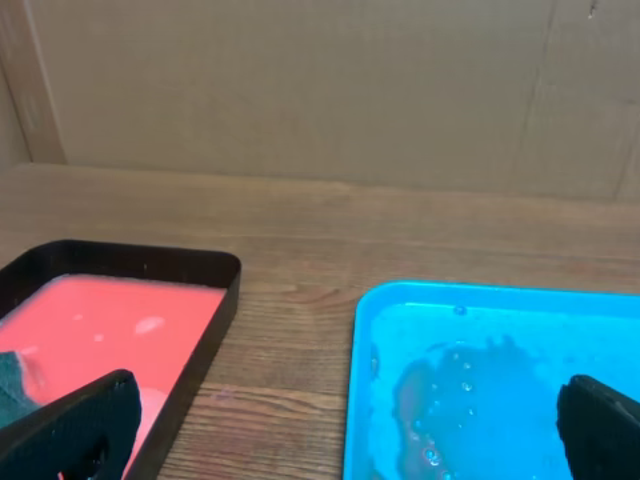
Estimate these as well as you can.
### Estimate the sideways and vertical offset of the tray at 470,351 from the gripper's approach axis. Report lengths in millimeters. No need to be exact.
right: 93mm / down: 152mm

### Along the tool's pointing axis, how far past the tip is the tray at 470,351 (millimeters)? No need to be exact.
193mm

